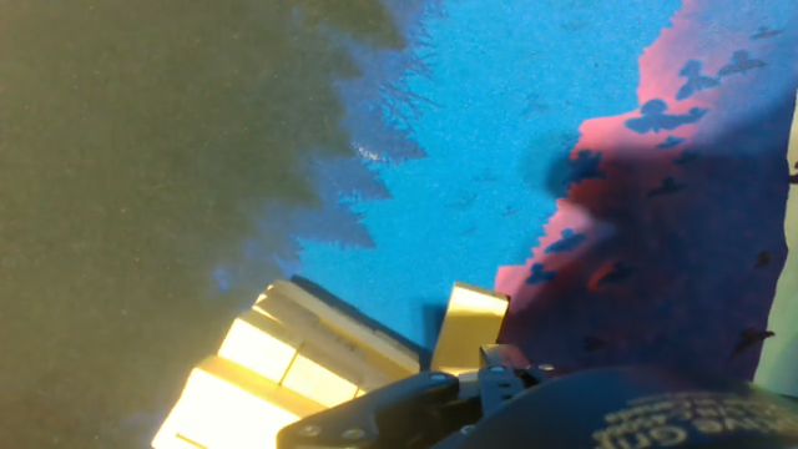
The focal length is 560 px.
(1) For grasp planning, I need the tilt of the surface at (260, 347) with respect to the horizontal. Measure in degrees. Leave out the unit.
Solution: 11
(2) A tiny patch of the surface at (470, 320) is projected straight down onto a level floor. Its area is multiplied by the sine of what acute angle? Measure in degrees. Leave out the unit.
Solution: 88
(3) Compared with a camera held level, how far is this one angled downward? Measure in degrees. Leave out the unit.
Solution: 82
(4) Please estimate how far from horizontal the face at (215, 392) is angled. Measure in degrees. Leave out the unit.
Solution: 6
